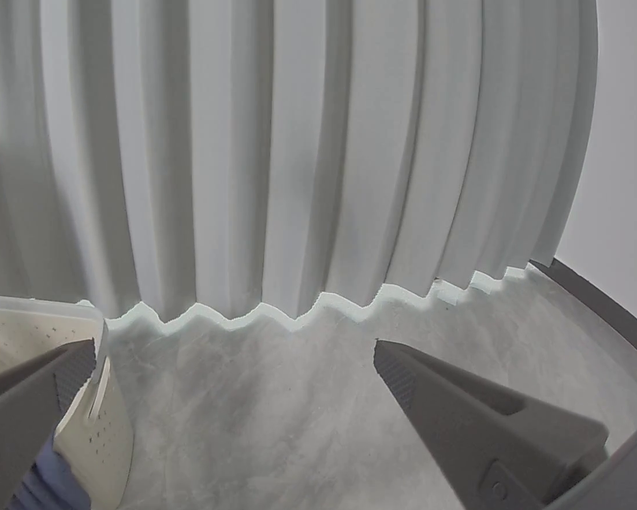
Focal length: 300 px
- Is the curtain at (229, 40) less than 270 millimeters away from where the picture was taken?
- No
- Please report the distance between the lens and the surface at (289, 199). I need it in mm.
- 794 millimeters
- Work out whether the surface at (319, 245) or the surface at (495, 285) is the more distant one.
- The surface at (495, 285)
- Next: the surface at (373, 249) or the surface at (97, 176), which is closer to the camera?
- The surface at (97, 176)
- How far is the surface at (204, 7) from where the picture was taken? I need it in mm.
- 497 millimeters
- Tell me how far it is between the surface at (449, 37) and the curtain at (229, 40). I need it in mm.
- 615 millimeters
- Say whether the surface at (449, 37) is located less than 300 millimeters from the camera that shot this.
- No
